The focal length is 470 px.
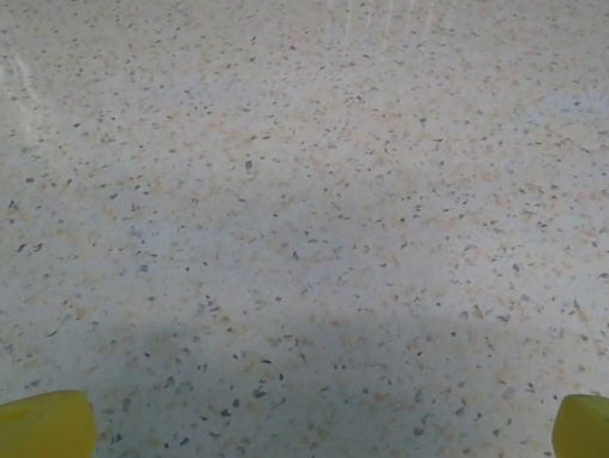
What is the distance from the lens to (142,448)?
14.3 cm

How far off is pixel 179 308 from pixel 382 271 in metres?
0.080

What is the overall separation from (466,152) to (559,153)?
0.156ft

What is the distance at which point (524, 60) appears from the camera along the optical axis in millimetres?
286

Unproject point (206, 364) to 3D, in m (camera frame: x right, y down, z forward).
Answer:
(-0.034, 0.047, 0.161)

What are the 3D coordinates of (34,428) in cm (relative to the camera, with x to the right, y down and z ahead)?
(-4.5, 3.3, 7.6)

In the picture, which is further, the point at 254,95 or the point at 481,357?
the point at 254,95

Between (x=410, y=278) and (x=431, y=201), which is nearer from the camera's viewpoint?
(x=410, y=278)

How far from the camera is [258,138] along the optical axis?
0.236m

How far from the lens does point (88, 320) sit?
17.1 cm

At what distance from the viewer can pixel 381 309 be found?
17.5 cm

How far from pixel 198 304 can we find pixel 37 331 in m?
0.057

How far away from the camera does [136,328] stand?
0.169m

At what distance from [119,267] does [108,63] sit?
14.9 cm

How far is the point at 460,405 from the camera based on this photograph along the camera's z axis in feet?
0.500

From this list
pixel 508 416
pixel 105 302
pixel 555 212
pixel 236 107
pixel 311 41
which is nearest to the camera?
pixel 508 416

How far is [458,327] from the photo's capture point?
0.560ft

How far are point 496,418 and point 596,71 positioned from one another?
23.4 centimetres

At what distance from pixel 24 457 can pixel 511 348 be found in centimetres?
15.1

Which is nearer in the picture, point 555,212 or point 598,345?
point 598,345

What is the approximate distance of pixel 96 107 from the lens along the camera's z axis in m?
0.251

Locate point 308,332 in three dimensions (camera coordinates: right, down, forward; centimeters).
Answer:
(0.1, 3.8, 16.9)

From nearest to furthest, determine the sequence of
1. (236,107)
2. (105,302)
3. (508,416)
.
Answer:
(508,416)
(105,302)
(236,107)
